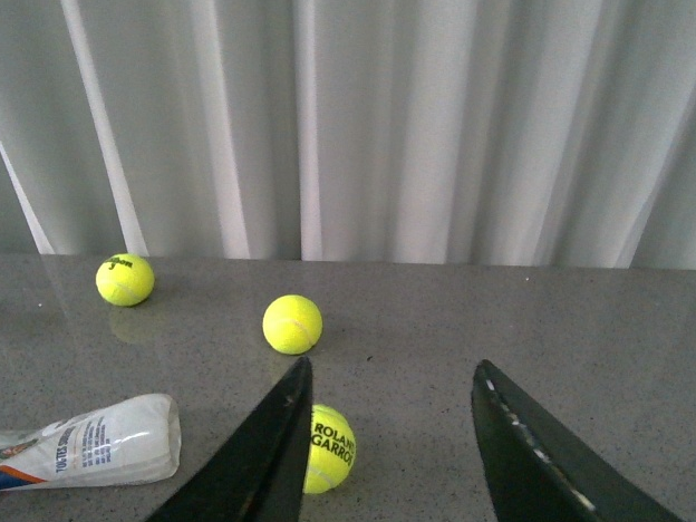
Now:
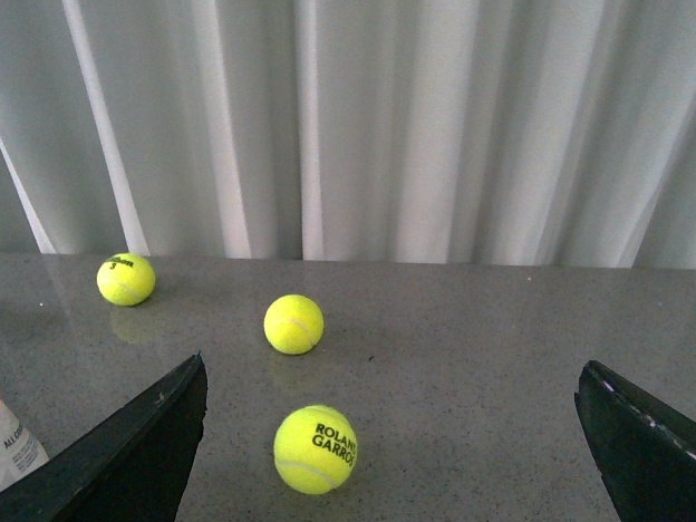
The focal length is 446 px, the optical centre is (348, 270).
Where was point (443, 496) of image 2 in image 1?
[441, 495]
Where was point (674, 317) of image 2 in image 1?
[671, 317]
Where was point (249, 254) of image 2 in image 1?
[248, 255]
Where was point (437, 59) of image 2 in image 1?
[435, 60]
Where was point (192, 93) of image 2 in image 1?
[191, 94]
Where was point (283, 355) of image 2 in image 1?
[282, 355]
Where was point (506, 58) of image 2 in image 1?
[504, 59]
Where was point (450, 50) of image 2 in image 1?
[447, 51]
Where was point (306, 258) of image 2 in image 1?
[304, 258]
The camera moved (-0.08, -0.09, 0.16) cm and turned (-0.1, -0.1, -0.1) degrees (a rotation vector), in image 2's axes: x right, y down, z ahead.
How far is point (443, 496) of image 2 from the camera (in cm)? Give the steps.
Same point in image 1: (441, 495)
Lens distortion: small
Corrected for the turn = (441, 495) rotated by (0.1, 0.1, 0.1) degrees = (441, 494)
Shift in x = 441 - 443 = -2 px, too small to triangulate
Depth by eye ~ 36.8 cm
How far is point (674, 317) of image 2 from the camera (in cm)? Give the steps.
Same point in image 1: (671, 317)
Lens distortion: small
Corrected for the turn = (671, 317) rotated by (0.1, 0.1, 0.1) degrees = (672, 317)
Shift in x = 672 - 674 = -2 px, too small to triangulate
Depth by eye ~ 60.2 cm
